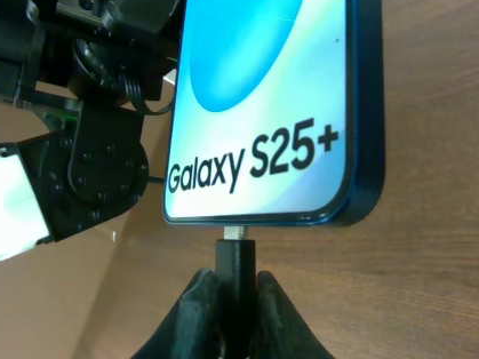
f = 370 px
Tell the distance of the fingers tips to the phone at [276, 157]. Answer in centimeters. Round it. 4
